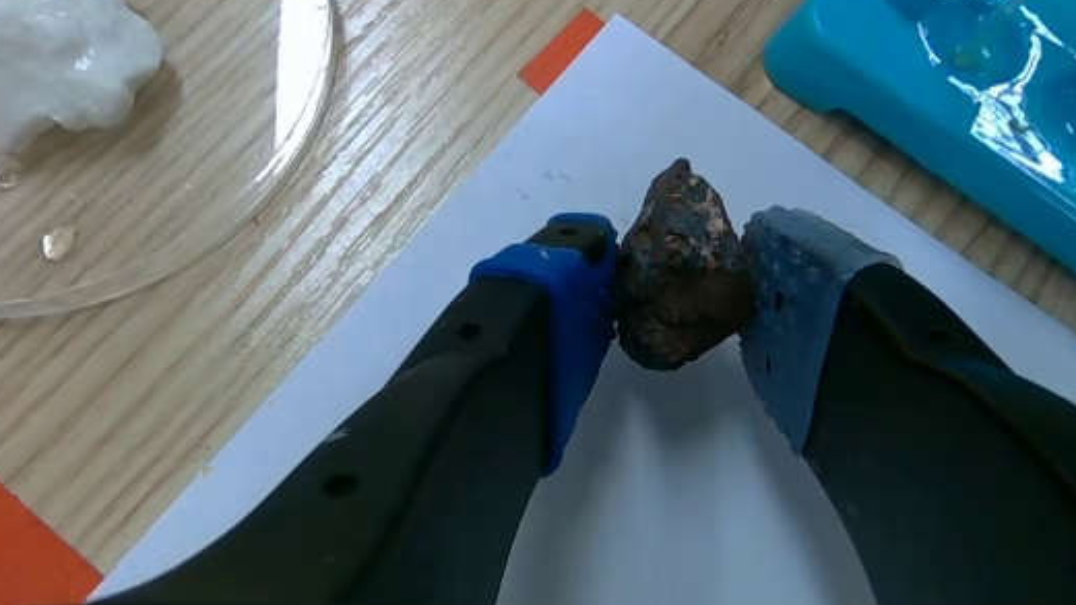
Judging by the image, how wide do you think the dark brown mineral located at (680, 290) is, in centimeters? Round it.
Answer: 2 centimeters.
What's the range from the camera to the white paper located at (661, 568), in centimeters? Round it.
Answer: 12 centimeters.
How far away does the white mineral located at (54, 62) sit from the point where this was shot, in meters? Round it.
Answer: 0.12 meters.
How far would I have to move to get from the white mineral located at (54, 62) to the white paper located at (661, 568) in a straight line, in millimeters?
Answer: 115 millimeters.
